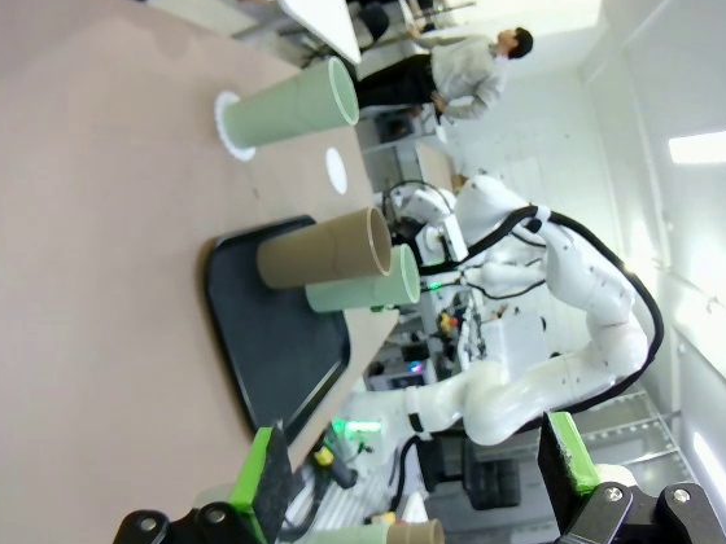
lens-to-pixel (602, 148) distance = 449cm
the black tray at (266, 342) depth from viewpoint = 58cm
camera range to the cup-topped coaster at (222, 105) = 58cm
distance from camera to pixel (165, 17) = 48cm
closer: the bare coaster at (337, 171) or pixel (703, 455) = The bare coaster at (337, 171)
